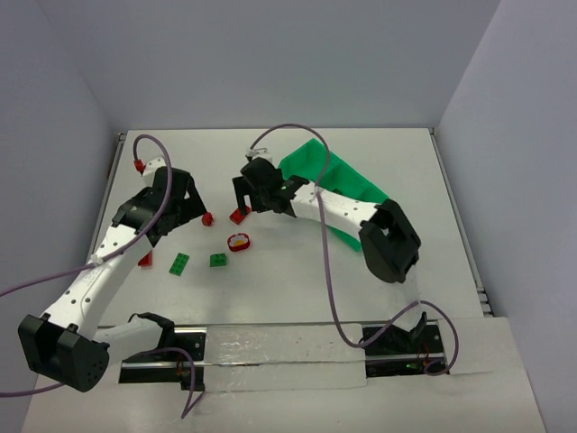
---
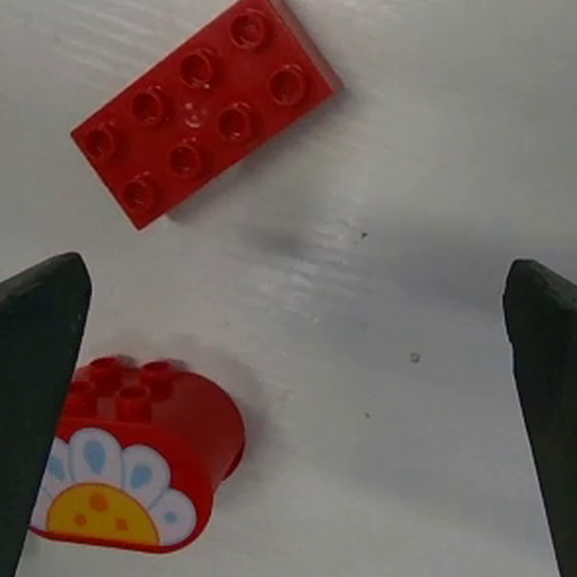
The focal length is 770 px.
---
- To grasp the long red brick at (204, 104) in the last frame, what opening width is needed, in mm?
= 31
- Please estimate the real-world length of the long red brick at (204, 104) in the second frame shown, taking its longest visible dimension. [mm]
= 64
